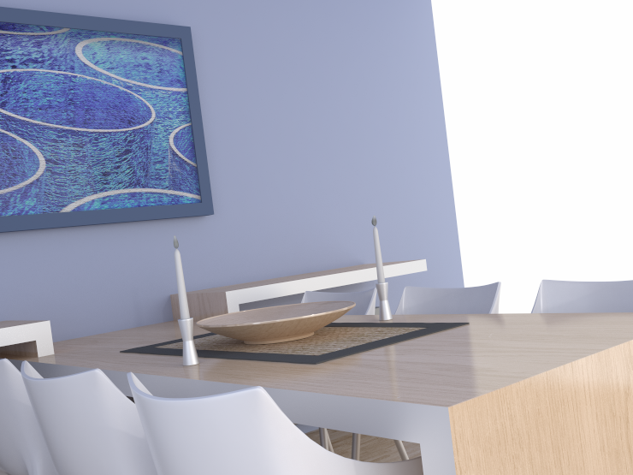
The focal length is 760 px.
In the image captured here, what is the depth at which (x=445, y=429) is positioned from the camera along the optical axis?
1.20 meters

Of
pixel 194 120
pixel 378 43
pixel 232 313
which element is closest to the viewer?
pixel 232 313

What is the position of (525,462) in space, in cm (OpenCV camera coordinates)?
(36, 39, 132)

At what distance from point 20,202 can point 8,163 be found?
16cm

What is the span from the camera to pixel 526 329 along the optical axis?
6.33 feet

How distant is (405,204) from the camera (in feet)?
15.3

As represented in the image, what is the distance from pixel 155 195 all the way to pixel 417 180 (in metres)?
1.89

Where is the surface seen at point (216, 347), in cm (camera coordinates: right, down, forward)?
(-31, 34, 231)

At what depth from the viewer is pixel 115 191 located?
3319 millimetres

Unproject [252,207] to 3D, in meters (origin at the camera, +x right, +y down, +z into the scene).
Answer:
(-0.33, -0.15, 3.90)

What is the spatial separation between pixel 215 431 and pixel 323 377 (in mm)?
423

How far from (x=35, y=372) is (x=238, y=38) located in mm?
2441

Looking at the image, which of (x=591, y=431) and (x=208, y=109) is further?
(x=208, y=109)

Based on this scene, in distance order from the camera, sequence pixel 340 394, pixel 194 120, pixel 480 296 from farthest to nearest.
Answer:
1. pixel 194 120
2. pixel 480 296
3. pixel 340 394

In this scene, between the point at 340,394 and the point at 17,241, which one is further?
the point at 17,241

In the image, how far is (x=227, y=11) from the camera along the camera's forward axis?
3900 mm

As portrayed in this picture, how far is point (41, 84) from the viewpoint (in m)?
3.14

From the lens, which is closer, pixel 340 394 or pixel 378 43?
pixel 340 394

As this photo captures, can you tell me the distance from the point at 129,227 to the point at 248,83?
1036 mm

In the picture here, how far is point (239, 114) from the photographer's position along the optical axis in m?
3.89

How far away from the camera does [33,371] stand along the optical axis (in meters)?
1.93

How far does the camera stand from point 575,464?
1.42m

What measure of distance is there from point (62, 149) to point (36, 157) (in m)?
0.12
